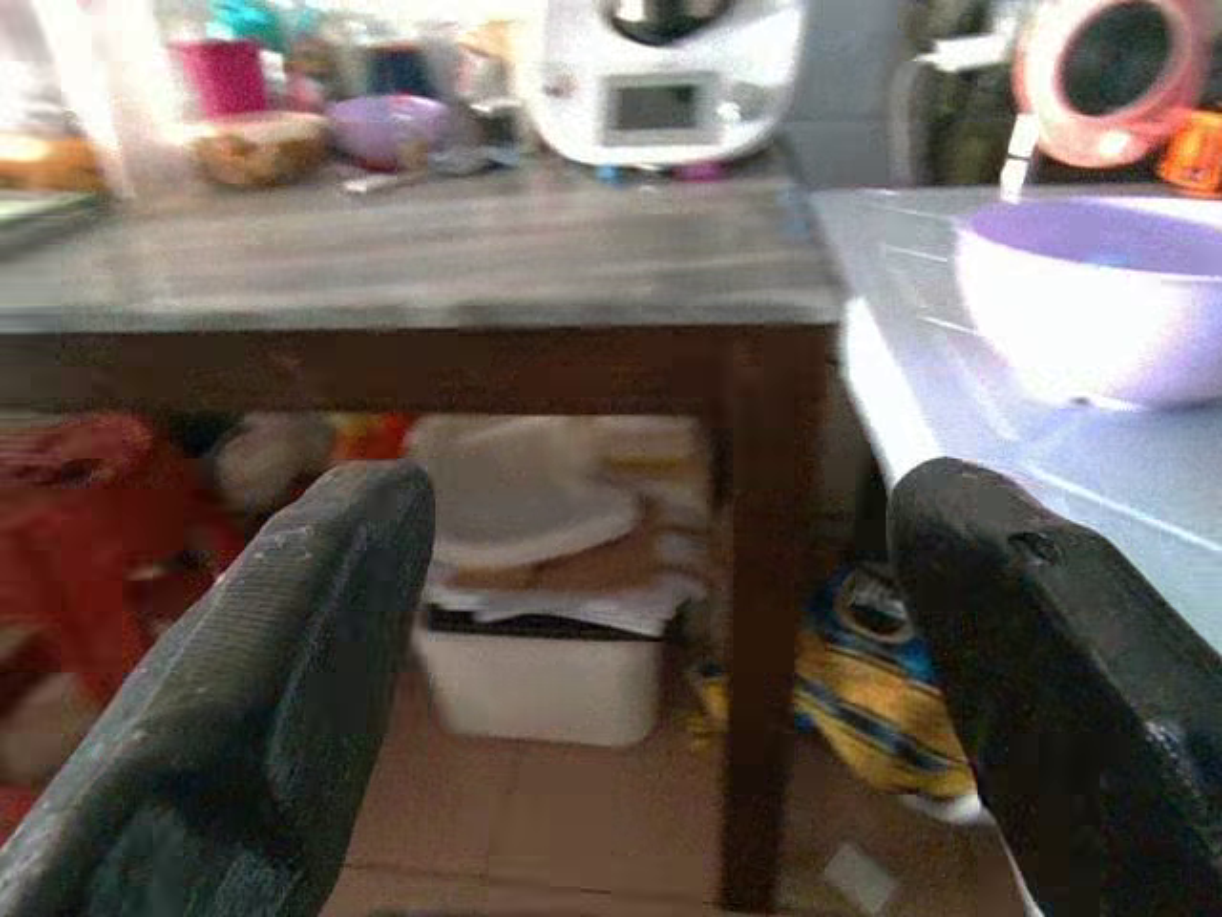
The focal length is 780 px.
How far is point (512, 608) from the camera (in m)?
0.91
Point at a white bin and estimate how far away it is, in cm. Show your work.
Pixel: (548, 688)
Endpoints: (427, 672), (657, 698)
Apparent span = √((657 - 427)² + (698 - 672)²) = 231 px
Physical span ≈ 29.4 cm
Distance = focal length · physical span / apparent span = 780 · 29.4 / 231 = 99.3 cm
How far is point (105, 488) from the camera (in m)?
0.84
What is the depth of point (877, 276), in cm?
48.1
